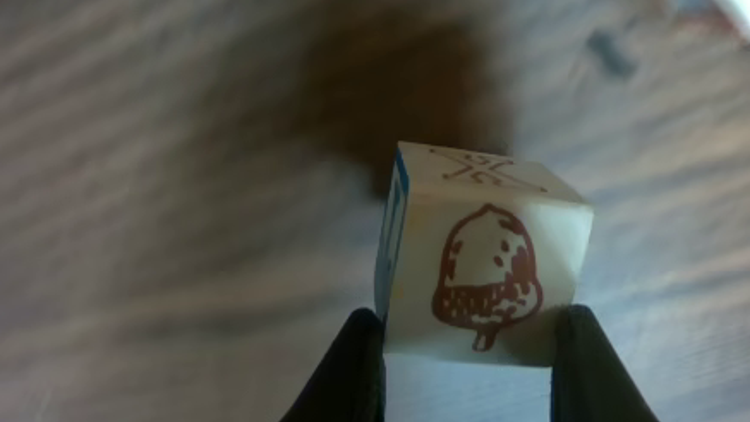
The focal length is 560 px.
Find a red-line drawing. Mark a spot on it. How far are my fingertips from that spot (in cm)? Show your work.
Where the fingertips would meet: pixel (454, 339), depth ≈ 9.5 cm
Red-line drawing: pixel (486, 297), depth ≈ 8.8 cm
Forward = object depth − fingertip depth = 8.8 − 9.5 = -0.7 cm
Right of the fingertips ≈ 0.5 cm
Down from the fingertips ≈ -0.9 cm
Total distance = √(forward² + right² + down²) = √((-0.7)² + 0.5² + (-0.9)²) = 1.2 cm
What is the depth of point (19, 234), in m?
0.12
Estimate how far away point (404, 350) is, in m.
0.09
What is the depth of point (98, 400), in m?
0.14
